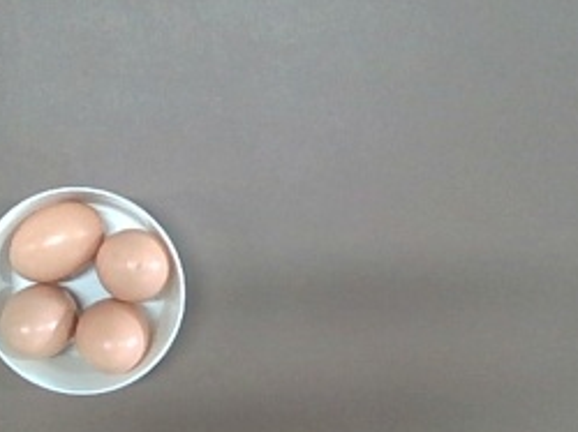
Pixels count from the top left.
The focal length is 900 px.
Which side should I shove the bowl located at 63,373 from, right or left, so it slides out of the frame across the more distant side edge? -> left
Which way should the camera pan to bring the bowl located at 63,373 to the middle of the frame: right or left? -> left
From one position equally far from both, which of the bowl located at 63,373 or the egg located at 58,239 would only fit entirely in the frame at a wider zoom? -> the bowl
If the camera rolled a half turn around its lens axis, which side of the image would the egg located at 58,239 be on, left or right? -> right
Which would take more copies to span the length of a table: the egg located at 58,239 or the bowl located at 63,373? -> the egg
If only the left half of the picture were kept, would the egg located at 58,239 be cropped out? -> no
